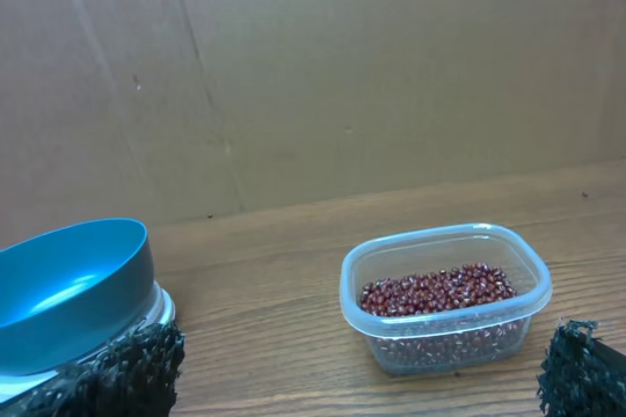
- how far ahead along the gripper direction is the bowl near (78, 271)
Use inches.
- Around 10.2 in to go.
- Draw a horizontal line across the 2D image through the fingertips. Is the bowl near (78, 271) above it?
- Yes.
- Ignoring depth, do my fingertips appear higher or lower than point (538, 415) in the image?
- In the image, the fingertips appear higher than point (538, 415).
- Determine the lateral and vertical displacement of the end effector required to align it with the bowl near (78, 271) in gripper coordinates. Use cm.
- Go 31.1 cm left and 15.8 cm down.
